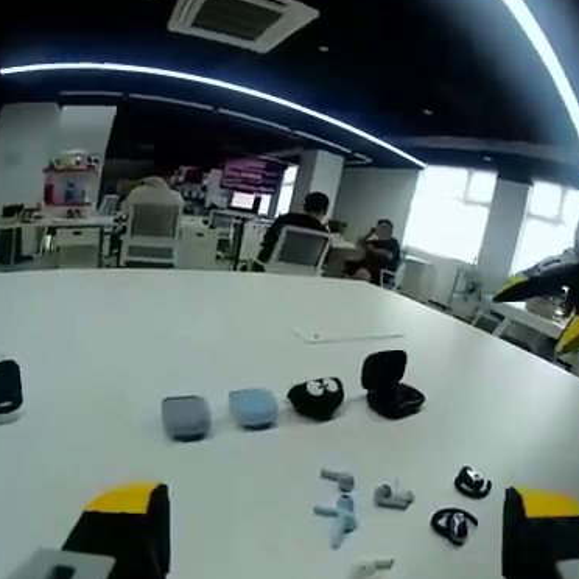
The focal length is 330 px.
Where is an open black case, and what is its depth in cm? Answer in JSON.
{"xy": [389, 383], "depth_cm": 46.7}
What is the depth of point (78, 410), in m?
0.270
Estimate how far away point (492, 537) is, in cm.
23.9
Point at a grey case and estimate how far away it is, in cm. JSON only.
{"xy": [187, 416], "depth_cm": 29.6}
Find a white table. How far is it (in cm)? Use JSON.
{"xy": [142, 330], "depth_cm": 49.4}
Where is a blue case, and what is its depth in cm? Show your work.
Location: (251, 407)
Edges: (253, 389), (253, 428)
Apparent size = 428 - 389 = 39 px
Real size: about 4.3 cm
Distance = focal length * real size / apparent size = 330 * 4.3 / 39 = 36.4 cm
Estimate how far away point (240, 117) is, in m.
4.354
